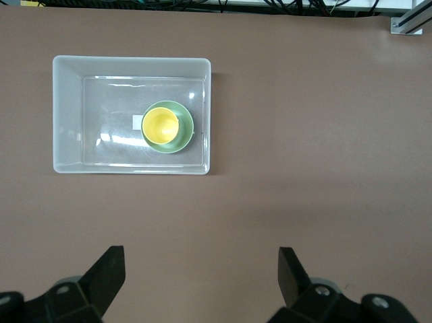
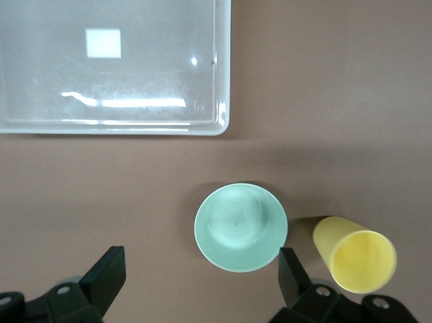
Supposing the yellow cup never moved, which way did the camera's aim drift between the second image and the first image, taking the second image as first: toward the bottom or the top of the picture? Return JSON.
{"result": "the bottom"}
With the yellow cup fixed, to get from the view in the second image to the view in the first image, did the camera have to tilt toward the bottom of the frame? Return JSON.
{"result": "yes"}
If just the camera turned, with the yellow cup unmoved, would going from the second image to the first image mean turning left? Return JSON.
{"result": "no"}
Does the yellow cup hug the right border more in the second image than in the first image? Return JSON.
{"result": "yes"}
